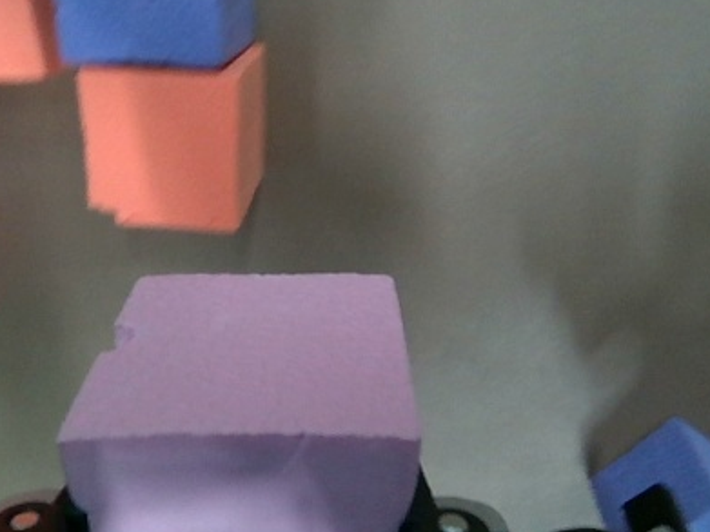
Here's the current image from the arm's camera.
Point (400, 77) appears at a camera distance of 11.7 in.
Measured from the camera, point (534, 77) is 11.6 in away.
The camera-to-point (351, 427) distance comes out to 4.6 in.
